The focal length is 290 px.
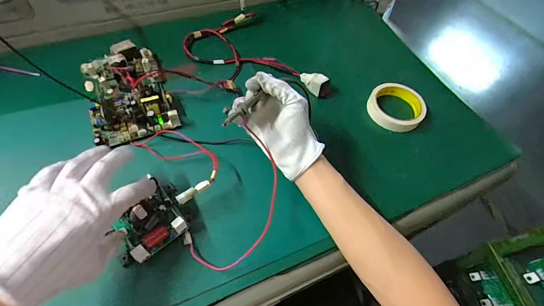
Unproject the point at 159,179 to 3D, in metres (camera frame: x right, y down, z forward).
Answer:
(-0.156, 0.036, 0.406)

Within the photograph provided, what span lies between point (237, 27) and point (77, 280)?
0.52 meters

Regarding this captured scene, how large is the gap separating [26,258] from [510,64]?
2691mm

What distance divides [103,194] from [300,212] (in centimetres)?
23.2

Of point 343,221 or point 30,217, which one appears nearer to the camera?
point 30,217

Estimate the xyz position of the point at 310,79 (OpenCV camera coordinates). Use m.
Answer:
(0.068, -0.131, 0.518)

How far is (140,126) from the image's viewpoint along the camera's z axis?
17.50 inches

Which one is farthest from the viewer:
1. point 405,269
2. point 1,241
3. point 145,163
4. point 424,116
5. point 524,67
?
point 524,67

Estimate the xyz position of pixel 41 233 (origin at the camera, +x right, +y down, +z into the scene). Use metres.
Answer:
(-0.193, 0.067, 0.244)

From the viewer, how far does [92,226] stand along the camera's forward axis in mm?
271

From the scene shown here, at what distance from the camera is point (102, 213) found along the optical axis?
0.916ft

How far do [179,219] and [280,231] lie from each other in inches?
5.09

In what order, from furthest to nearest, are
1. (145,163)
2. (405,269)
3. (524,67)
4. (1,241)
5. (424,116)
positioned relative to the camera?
(524,67) → (424,116) → (145,163) → (405,269) → (1,241)

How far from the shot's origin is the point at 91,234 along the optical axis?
271mm

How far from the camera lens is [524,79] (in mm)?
1883

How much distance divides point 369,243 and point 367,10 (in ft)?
1.85

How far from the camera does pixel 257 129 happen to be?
1.364 feet

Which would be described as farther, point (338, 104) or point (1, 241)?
point (338, 104)

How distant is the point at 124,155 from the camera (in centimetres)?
33.8

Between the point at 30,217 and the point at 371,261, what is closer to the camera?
the point at 30,217

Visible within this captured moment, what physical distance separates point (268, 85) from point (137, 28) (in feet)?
1.27

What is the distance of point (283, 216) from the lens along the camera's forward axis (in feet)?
1.28

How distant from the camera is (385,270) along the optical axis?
33.2 cm
